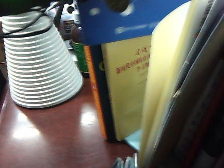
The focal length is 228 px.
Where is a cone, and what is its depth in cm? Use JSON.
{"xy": [40, 63], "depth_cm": 48.8}
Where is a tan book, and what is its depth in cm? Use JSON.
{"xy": [128, 86], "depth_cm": 38.6}
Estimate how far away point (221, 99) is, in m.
0.258
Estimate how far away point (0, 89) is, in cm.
58.8
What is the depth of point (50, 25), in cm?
49.0
